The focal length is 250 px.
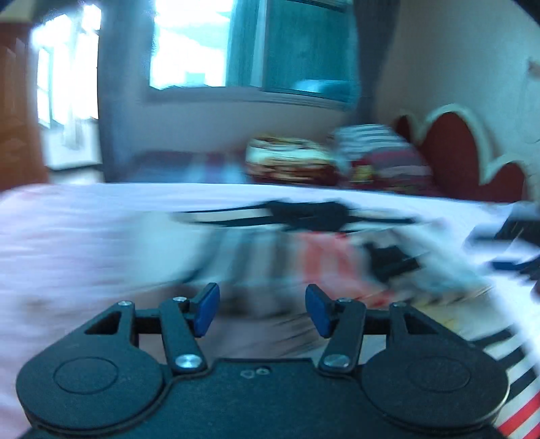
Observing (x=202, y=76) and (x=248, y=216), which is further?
(x=202, y=76)

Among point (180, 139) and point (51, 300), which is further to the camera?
point (180, 139)

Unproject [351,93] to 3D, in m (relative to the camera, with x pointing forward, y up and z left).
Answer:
(1.867, 1.194, -0.780)

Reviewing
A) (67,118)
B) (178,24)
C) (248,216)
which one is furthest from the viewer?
(67,118)

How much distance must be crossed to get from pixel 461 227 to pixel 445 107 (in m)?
1.393

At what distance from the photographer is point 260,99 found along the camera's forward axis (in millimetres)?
1678

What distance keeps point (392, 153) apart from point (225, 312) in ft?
4.736

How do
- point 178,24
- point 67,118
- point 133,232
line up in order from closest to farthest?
point 133,232 < point 178,24 < point 67,118

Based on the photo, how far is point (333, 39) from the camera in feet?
5.405

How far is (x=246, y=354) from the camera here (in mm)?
177

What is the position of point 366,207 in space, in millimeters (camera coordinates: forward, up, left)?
(427, 42, -189)

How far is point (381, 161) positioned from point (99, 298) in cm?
146.2

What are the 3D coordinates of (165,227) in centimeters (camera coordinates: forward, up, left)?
(32.0, 0.5, 12.9)

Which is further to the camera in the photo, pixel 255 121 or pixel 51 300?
pixel 255 121

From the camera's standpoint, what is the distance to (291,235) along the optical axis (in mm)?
325

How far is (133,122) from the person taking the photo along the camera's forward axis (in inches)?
61.46

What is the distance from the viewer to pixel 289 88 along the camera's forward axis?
5.914 ft

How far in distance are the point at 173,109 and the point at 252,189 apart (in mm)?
1519

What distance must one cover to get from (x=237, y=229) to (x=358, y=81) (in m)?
1.877

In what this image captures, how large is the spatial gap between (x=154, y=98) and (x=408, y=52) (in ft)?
6.941

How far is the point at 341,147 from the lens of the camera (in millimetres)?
1599

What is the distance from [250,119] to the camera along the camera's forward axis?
5.629ft

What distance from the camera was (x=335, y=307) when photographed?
4.02 inches
